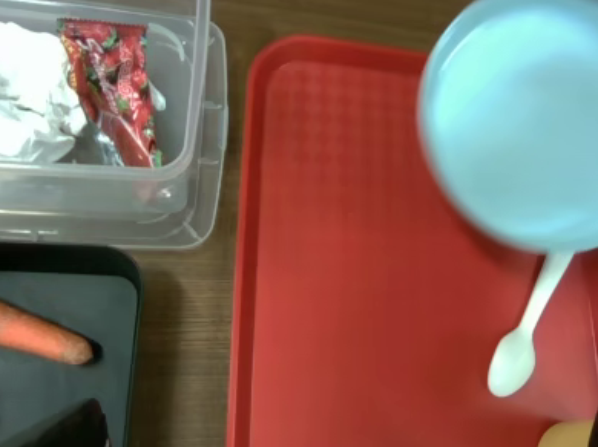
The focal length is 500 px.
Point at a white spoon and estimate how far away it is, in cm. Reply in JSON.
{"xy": [514, 357], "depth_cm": 37.5}
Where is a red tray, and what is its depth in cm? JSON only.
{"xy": [374, 438], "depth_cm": 34.1}
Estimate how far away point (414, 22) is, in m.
0.448
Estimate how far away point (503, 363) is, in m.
0.373
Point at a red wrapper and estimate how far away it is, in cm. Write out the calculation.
Pixel: (105, 46)
Opposite edges: (79, 96), (148, 88)
Size in pixels = √((148 - 79)² + (96 - 88)²) = 69 px
Actual size ≈ 4.7 cm
Depth = focal length · actual size / size in pixels = 500 · 4.7 / 69 = 34.1 cm
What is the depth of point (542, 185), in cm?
34.0
